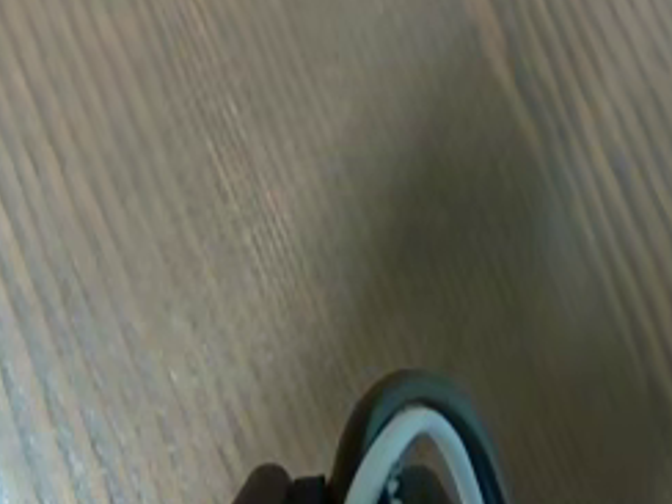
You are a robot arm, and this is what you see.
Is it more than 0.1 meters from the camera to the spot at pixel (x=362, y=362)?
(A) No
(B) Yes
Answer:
B
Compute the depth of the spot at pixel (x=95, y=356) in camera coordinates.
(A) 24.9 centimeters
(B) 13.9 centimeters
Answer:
A
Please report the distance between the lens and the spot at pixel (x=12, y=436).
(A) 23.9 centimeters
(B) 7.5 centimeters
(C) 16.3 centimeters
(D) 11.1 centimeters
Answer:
A
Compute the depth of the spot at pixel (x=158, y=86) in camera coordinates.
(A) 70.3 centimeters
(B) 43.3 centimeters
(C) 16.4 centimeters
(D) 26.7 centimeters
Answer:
D
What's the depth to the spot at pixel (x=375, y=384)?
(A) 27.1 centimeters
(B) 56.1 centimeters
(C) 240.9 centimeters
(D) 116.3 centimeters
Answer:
A
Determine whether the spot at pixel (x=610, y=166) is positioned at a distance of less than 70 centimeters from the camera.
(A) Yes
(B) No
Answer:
A
